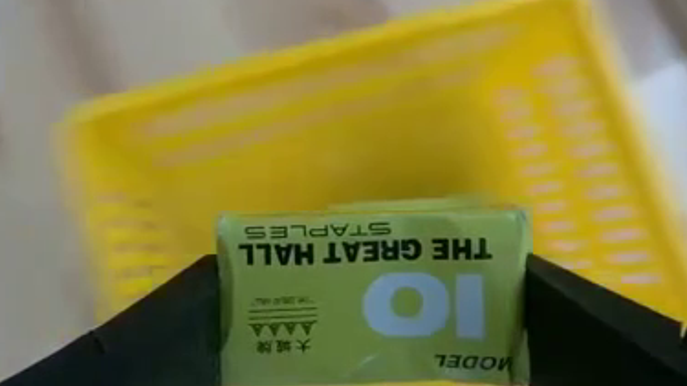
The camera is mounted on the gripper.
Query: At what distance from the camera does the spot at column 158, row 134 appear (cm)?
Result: It's roughly 16.3cm from the lens.
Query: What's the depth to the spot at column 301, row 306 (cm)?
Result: 9.6cm or so.
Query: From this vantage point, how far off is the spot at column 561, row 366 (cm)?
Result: 8.7cm.
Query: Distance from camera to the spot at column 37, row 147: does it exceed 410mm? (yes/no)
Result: No.
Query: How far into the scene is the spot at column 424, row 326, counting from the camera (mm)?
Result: Depth: 96mm.
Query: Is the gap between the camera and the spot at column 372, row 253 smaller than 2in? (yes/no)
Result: No.
